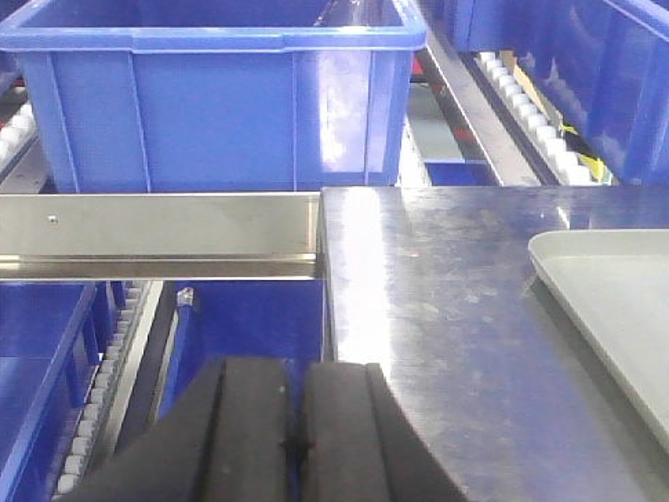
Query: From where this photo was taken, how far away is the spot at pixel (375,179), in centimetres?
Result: It's 62.0 cm away.
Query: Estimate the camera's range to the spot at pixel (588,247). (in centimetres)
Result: Maybe 47.2 cm.
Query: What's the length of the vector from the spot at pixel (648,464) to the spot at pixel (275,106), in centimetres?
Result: About 37.7 cm apart.
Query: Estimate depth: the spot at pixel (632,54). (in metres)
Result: Depth: 0.631 m.
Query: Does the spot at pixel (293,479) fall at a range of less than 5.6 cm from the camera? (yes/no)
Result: no
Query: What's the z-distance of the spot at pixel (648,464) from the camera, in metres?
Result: Roughly 0.319 m from the viewpoint.
